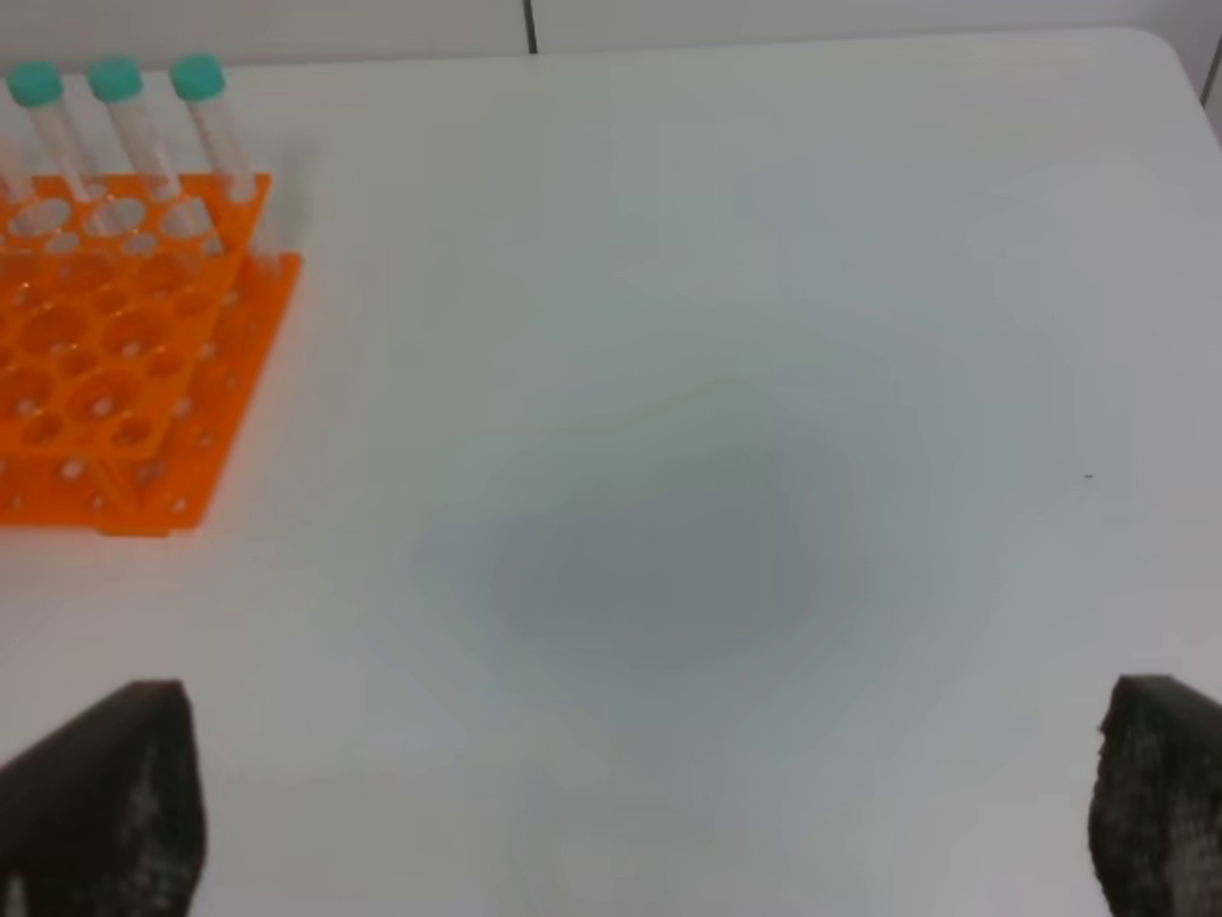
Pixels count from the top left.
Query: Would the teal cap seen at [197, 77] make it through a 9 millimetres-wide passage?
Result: nope
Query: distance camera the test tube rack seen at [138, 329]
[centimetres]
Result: about 47.4 centimetres
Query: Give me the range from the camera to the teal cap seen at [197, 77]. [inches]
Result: about 18.4 inches
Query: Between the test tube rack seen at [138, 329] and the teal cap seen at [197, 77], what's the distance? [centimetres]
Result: about 10.3 centimetres
